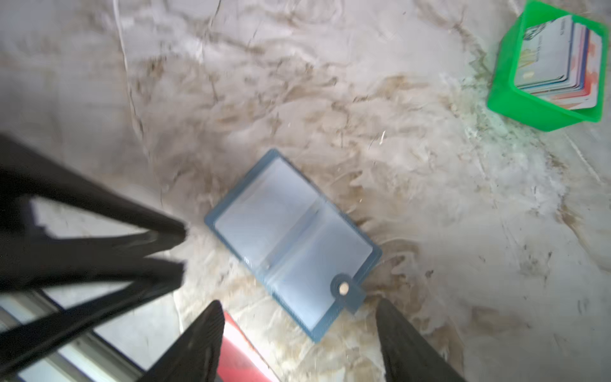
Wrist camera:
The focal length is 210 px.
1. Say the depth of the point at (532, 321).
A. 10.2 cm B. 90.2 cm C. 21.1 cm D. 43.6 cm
C
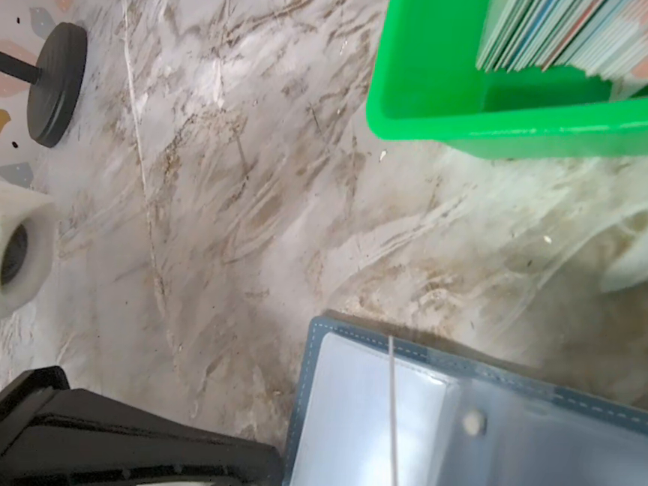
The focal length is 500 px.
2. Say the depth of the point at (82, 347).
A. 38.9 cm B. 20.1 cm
A
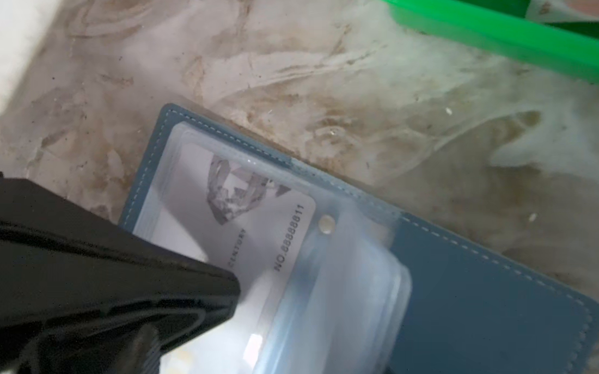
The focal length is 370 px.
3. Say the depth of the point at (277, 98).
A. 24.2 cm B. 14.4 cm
B
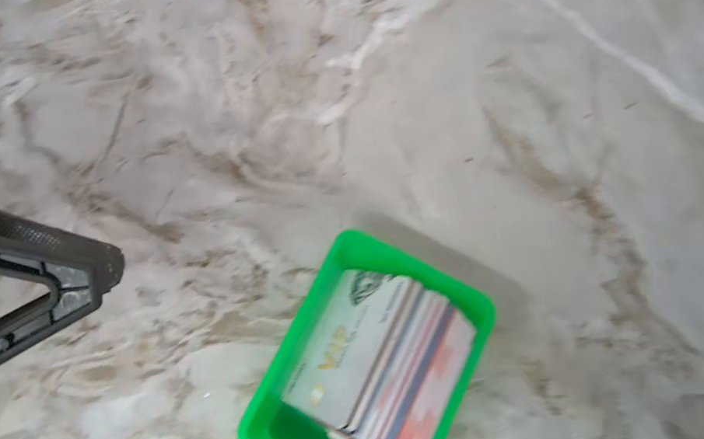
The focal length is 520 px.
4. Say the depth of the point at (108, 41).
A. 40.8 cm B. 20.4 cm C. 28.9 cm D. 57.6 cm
A
